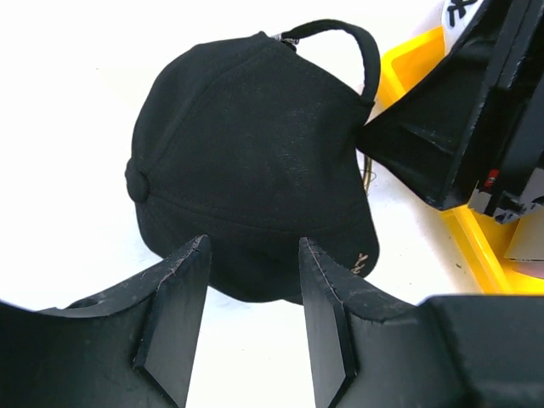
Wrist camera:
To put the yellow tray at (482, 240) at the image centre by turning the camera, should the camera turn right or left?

right

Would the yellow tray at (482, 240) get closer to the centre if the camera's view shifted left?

no

